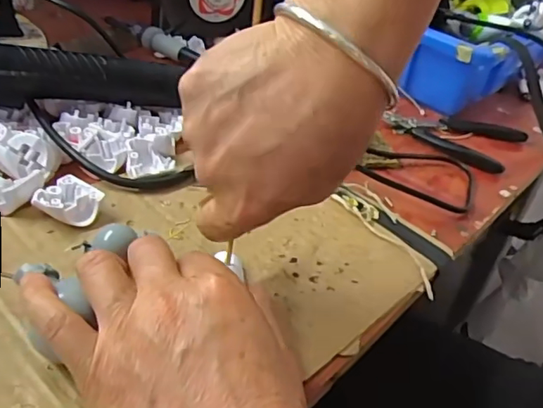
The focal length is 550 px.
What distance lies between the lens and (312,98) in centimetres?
21.9

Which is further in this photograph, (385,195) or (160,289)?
(385,195)

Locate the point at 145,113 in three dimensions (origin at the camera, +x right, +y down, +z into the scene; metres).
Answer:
(-0.100, -0.071, 0.433)

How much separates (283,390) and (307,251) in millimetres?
142

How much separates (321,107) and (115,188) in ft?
0.62

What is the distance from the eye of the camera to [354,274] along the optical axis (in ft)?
1.10

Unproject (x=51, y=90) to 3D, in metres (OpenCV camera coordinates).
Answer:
(-0.162, -0.084, 0.406)

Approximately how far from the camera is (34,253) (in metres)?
0.31

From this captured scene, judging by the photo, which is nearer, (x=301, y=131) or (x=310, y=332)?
(x=301, y=131)

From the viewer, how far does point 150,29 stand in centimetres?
53.0

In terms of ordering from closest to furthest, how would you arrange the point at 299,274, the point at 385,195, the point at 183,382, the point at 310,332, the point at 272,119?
the point at 183,382 → the point at 272,119 → the point at 310,332 → the point at 299,274 → the point at 385,195

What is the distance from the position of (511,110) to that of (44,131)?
48.2 centimetres

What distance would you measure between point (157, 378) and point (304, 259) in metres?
0.15

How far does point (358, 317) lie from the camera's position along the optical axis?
1.016ft

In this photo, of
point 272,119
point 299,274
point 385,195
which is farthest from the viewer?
point 385,195

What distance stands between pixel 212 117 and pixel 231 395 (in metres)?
0.11

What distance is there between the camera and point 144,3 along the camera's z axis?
706 millimetres

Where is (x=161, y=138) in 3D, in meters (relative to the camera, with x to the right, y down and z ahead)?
(-0.079, -0.047, 0.393)

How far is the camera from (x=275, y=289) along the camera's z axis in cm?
31.7

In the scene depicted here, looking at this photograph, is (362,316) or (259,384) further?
(362,316)

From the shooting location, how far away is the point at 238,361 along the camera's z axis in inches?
8.24

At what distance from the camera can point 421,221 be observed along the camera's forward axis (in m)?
0.41

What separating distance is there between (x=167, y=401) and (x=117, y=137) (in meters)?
0.24
